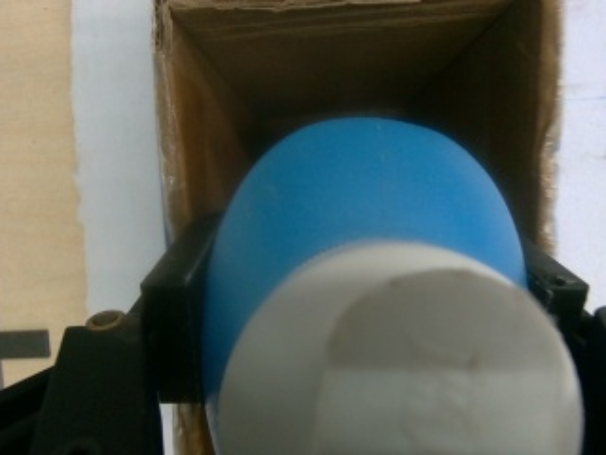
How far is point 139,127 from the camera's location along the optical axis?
0.906ft

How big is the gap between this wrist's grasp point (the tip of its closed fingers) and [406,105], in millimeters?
137

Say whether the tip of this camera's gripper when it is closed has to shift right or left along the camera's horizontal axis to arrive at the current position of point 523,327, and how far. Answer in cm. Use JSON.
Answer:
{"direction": "right", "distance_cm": 2.1}

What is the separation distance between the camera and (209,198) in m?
0.122

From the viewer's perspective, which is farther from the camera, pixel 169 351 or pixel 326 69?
pixel 326 69

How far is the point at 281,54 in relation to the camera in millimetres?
133

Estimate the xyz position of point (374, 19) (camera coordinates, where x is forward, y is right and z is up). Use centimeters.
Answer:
(11.1, 1.9, 5.6)

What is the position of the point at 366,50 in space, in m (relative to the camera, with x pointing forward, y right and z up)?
(0.134, 0.021, 0.058)

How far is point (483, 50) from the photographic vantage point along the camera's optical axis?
129 mm

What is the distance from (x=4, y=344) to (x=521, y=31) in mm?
367

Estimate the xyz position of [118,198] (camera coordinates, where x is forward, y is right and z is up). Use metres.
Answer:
(0.281, -0.126, 0.020)

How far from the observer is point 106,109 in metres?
0.277

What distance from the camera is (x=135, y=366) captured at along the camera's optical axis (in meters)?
0.065

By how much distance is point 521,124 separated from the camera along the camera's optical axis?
0.109m

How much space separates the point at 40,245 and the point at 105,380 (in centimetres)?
28.3

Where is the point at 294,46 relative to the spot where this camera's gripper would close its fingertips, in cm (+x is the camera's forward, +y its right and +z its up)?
(1.3, -1.2, 6.3)

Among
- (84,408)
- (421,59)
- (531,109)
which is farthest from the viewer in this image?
(421,59)

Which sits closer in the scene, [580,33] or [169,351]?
[169,351]

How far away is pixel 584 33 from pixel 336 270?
0.941 feet

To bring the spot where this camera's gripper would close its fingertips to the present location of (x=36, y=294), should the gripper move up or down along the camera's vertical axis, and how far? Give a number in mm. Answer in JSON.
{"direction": "down", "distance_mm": 42}

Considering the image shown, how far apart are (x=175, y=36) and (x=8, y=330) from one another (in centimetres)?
29.9

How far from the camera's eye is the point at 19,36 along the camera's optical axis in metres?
0.288

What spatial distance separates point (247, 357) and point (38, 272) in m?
0.300

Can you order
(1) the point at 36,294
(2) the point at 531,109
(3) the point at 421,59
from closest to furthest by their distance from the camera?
(2) the point at 531,109
(3) the point at 421,59
(1) the point at 36,294

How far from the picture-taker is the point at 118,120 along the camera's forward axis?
0.277 meters

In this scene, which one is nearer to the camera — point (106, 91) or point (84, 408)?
point (84, 408)

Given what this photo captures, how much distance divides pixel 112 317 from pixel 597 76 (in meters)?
0.304
